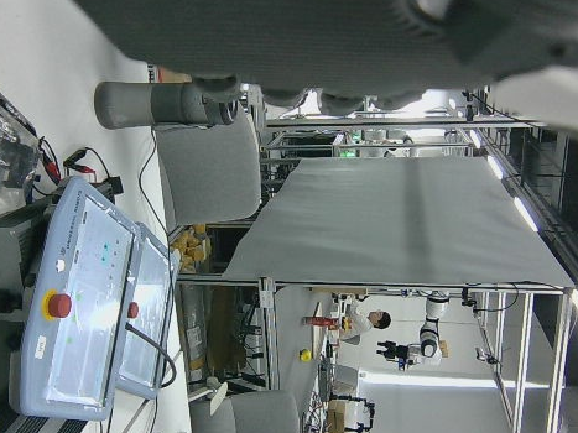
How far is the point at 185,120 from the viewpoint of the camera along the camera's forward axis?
39.24 inches

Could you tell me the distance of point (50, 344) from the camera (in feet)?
2.209

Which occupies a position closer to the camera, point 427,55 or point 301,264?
point 427,55

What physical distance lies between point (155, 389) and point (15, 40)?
622 mm

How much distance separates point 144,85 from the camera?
98.2 cm

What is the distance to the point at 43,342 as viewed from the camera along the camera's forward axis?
0.664m

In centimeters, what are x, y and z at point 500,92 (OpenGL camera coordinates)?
(3.9, 2.3, -10.7)

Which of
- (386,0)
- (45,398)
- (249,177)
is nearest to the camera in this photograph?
(386,0)

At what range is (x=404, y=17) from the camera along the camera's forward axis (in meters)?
0.082

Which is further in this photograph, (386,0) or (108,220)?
(108,220)

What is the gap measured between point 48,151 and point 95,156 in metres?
0.126

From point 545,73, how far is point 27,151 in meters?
0.775

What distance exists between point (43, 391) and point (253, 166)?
92.8cm

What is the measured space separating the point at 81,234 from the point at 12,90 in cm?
20.9

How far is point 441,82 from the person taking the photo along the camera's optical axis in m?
0.097

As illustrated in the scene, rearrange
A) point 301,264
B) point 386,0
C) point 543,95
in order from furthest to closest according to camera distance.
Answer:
point 301,264
point 543,95
point 386,0

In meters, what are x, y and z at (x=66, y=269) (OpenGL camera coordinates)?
(-0.278, -0.066, -0.712)

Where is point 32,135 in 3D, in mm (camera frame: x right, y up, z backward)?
(-347, 110, -776)

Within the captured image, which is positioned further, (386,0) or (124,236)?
(124,236)

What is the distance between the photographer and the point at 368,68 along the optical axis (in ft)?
0.312

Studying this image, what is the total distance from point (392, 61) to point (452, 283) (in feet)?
6.837

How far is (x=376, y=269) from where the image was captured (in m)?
2.432

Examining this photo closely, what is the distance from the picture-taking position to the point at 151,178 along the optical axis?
122.0 centimetres
